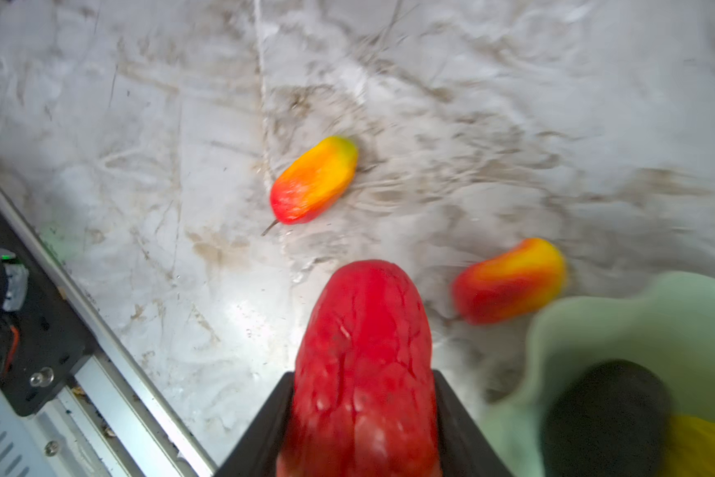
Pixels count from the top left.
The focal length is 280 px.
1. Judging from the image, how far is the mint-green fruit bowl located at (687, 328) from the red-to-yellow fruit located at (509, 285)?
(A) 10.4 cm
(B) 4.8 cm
A
